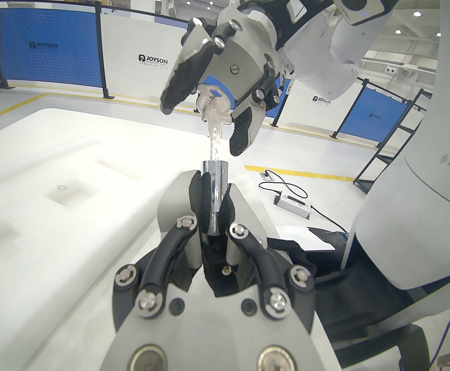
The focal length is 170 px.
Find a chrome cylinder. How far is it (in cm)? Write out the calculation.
Pixel: (218, 169)
Edges: (213, 235), (215, 161)
Apparent span = sqrt((215 - 213)^2 + (235 - 161)^2) = 74 px
True span: about 5.2 cm
Depth = focal length * true span / apparent span = 170 * 5.2 / 74 = 11.9 cm
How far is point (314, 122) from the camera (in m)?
3.22
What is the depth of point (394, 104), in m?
2.97
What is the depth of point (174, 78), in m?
0.11
